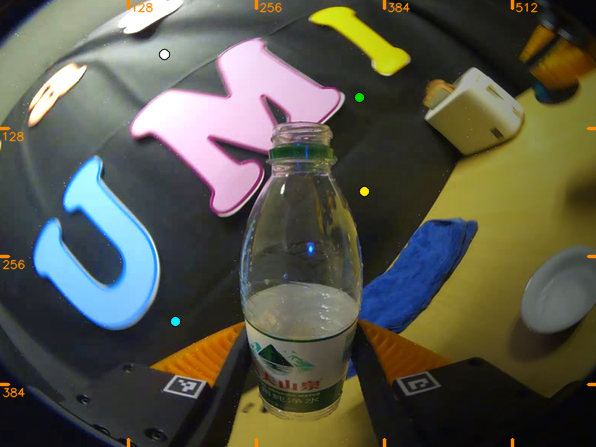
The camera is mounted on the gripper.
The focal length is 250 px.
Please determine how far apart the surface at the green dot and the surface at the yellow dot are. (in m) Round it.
0.23
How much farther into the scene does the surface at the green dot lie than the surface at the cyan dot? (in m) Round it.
0.06
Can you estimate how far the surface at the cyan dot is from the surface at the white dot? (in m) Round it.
0.65
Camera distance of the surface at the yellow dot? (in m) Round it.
0.44
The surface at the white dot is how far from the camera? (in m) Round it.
0.36
